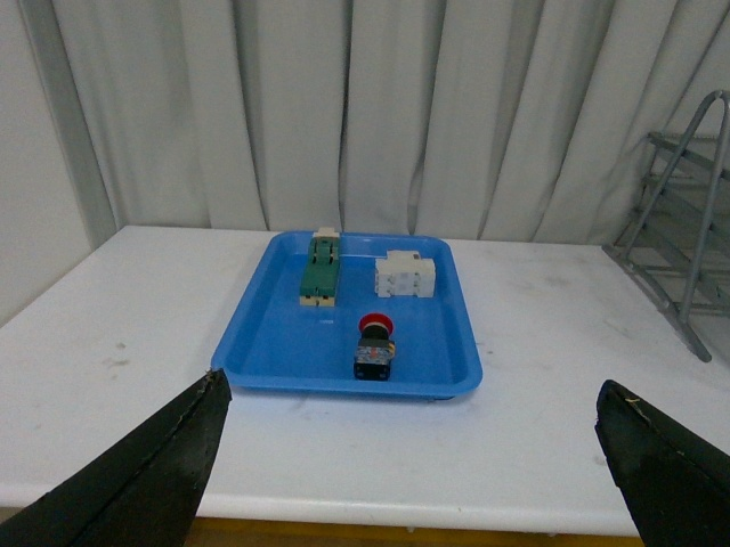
1. Does the TCP fall short of the button at column 375, row 348 after 51 centimeters along its heading? (yes/no)
No
2. Looking down the gripper's axis, how far ahead of the tips is the blue tray at column 343, row 365? No need to be exact.
Approximately 30 centimeters
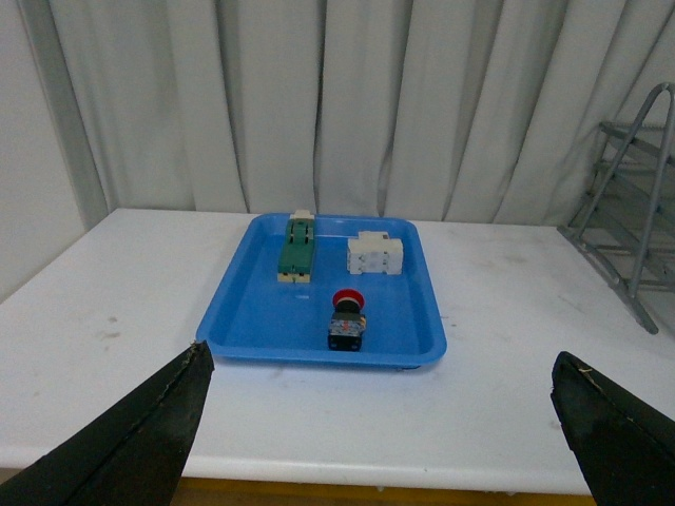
3. Does the TCP fall short of the button at column 348, row 320 after 50 centimeters along its heading? (yes/no)
No
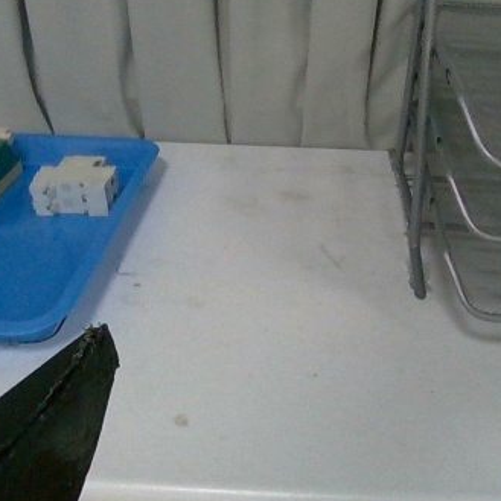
4. Does the TCP fall short of the rack at column 425, row 107 after 30 centimeters along its heading? (yes/no)
Yes
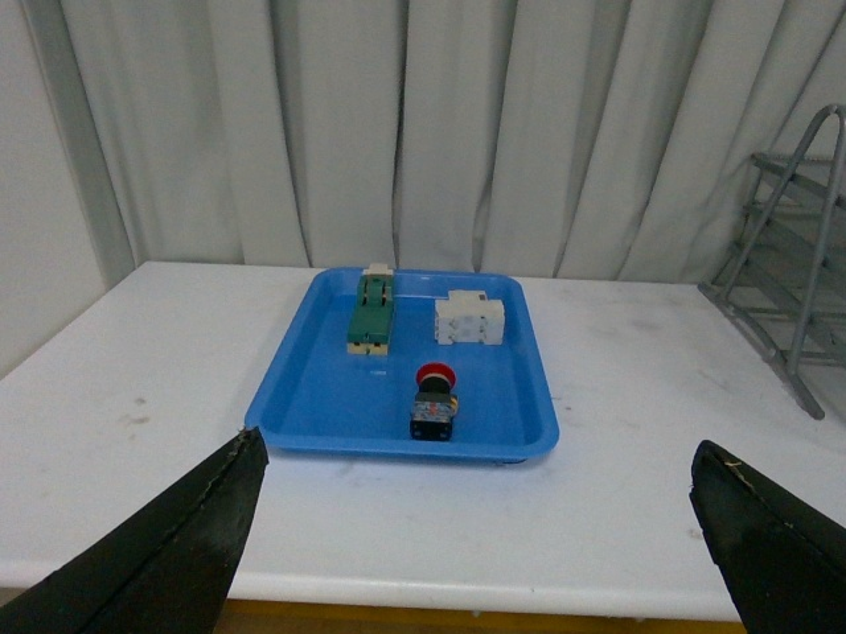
5. Does the TCP fall short of the blue tray at column 319, row 403 after 20 centimeters along its heading? (yes/no)
Yes
